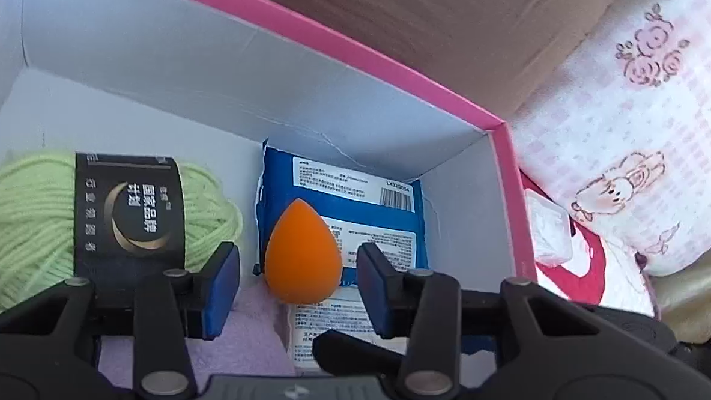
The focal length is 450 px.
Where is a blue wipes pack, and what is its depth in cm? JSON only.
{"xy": [349, 187], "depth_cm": 28.4}
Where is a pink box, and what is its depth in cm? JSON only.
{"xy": [262, 9], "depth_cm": 19.9}
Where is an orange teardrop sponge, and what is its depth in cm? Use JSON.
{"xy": [303, 253], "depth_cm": 20.6}
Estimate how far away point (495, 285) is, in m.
0.228
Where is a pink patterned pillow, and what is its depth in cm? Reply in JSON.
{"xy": [649, 89], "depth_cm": 33.2}
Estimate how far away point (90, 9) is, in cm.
19.6
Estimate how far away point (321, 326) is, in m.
0.233
